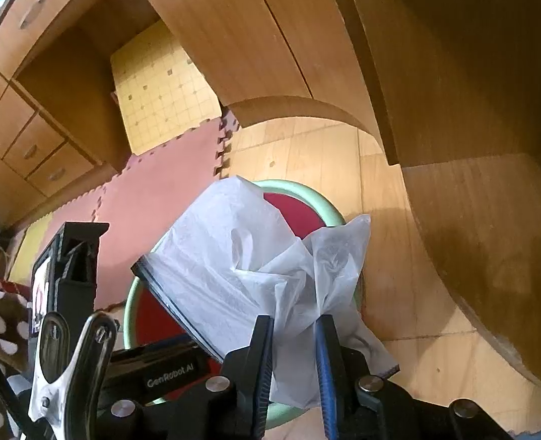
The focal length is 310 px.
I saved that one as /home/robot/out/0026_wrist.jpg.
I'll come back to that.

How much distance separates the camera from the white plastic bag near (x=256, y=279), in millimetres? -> 134
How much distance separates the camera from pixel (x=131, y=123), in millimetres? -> 1112
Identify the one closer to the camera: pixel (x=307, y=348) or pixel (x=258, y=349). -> pixel (x=258, y=349)
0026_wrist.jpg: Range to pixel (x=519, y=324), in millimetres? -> 241
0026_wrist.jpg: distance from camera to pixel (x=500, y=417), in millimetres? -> 269
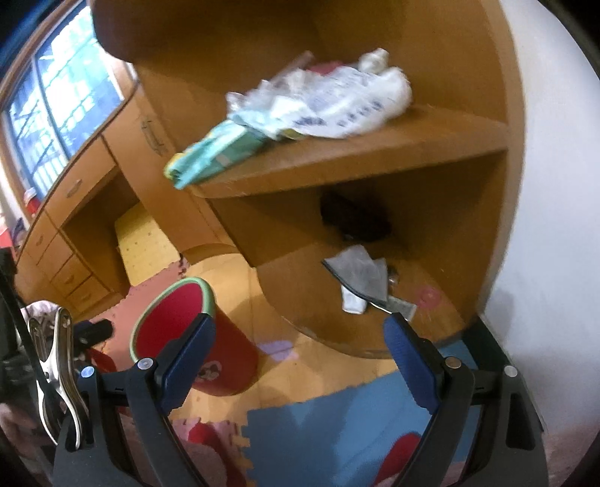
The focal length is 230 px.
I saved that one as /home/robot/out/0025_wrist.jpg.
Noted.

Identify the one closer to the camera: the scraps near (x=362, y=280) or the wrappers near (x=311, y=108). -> wrappers
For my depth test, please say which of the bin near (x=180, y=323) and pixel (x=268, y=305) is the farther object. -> pixel (x=268, y=305)
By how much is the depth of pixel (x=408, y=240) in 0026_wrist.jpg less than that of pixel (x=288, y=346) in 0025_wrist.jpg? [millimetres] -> 110
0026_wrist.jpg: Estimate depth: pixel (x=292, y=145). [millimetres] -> 753
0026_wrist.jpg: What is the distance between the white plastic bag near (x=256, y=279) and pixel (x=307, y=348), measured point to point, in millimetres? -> 37
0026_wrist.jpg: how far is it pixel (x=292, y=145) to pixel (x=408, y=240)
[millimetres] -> 387
